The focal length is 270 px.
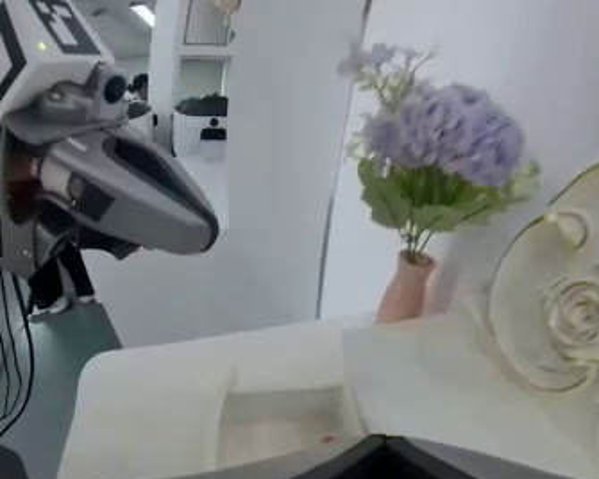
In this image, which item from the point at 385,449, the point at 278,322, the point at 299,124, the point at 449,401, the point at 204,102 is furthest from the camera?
the point at 204,102

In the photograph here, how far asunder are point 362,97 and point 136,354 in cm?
56.9

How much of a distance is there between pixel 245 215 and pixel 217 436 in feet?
1.67

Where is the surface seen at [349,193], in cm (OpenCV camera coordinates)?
(10.5, -10.1, 59.3)

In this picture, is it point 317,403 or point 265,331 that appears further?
point 265,331

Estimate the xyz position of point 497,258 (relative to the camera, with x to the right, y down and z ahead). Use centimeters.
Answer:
(19.0, 1.0, 21.7)

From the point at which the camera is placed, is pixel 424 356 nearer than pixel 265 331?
Yes

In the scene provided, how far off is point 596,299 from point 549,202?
0.08 meters

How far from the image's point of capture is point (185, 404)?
0.828 ft

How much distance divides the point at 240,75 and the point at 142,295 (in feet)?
1.79

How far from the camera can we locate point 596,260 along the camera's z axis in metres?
0.10

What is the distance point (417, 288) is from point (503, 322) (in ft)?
0.35

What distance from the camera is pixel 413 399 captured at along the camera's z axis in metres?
0.16

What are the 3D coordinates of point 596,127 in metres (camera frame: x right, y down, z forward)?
(0.184, -0.093, 0.112)

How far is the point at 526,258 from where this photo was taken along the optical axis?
15.8cm

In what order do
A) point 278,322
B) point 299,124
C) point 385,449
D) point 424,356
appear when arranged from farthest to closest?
point 278,322 > point 299,124 > point 424,356 > point 385,449

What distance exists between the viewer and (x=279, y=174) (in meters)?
0.64

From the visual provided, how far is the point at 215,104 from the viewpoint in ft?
5.64

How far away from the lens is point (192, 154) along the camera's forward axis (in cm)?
175.7

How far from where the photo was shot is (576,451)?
0.279 feet

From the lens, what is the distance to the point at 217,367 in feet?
0.98

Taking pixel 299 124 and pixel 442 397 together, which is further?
pixel 299 124

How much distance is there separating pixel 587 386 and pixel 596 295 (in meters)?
0.07
